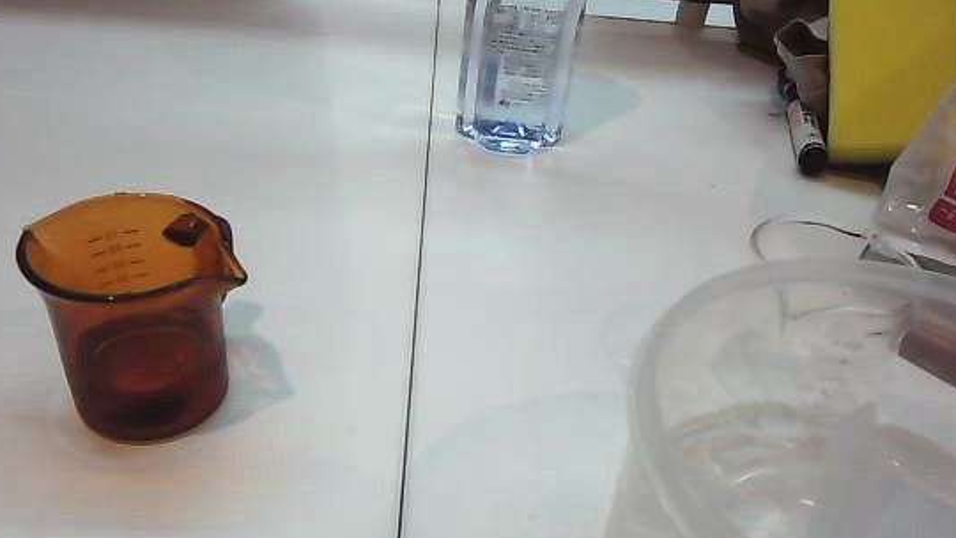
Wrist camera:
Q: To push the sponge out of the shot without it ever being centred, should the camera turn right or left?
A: Left.
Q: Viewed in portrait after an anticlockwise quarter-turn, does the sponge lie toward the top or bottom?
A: Top.
